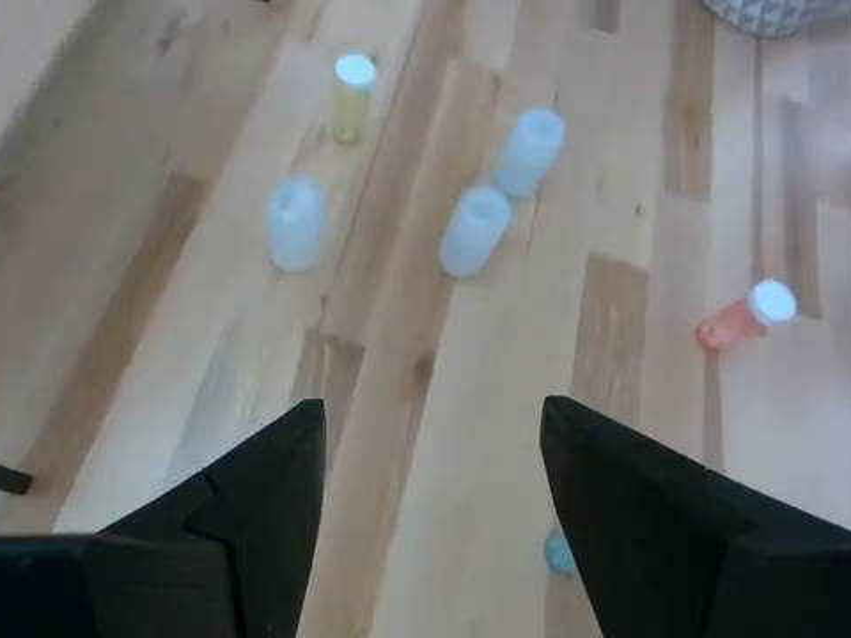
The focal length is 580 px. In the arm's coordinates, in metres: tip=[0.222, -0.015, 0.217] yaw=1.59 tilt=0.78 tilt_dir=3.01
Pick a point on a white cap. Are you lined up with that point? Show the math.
White cap: at (772, 300)
Spot straight below the gripper: (339, 529)
Gap right in the picture ≈ 0.246 m
Gap up in the picture ≈ 0.125 m
Picture right, in the arm's axes = (cos(yaw), sin(yaw)) = (cos(1.59), sin(1.59)) = (-0.019, 1.000)
Picture up, in the arm's axes = (-sin(yaw), cos(yaw)) = (-1.000, -0.019)
Move = gap right * picture right + gap up * picture up = 0.246 * (-0.019, 1.000) + 0.125 * (-1.000, -0.019) = (-0.130, 0.244) m
New position = tip + move = (0.222, -0.015) + (-0.130, 0.244) = (0.092, 0.229) m
Distance to move = sqrt((-0.130)^2 + 0.244^2) = 0.276 m
Lined up (within 0.02 m)? 0.276 >= 0.02, so no
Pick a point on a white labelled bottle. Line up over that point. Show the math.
White labelled bottle: at (479, 220)
Spot straight below the gripper: (339, 529)
Gap right in the picture ≈ 0.071 m
Gap up in the picture ≈ 0.167 m
Picture right, in the arm's axes = (cos(yaw), sin(yaw)) = (cos(1.59), sin(1.59)) = (-0.019, 1.000)
Picture up, in the arm's axes = (-sin(yaw), cos(yaw)) = (-1.000, -0.019)
Move = gap right * picture right + gap up * picture up = 0.071 * (-0.019, 1.000) + 0.167 * (-1.000, -0.019) = (-0.168, 0.068) m
New position = tip + move = (0.222, -0.015) + (-0.168, 0.068) = (0.054, 0.053) m
Distance to move = sqrt((-0.168)^2 + 0.068^2) = 0.181 m
Lined up before moving (within 0.02 m)? 0.181 >= 0.02, so no
